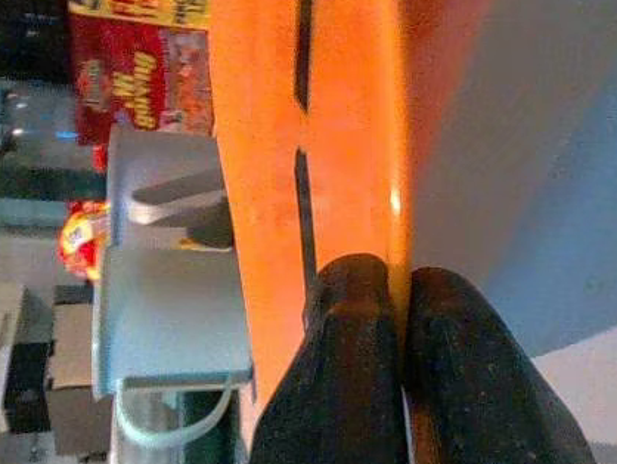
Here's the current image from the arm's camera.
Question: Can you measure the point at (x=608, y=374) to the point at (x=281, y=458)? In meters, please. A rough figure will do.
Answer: 0.25 meters.

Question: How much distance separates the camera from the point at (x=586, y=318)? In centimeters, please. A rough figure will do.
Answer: 22 centimeters.

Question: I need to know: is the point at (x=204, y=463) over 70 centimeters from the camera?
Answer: No.

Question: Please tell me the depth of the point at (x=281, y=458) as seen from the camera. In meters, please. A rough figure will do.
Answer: 0.06 meters.

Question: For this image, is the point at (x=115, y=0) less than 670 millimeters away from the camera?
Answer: Yes.

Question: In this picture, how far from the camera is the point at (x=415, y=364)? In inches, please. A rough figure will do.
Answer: 3 inches.

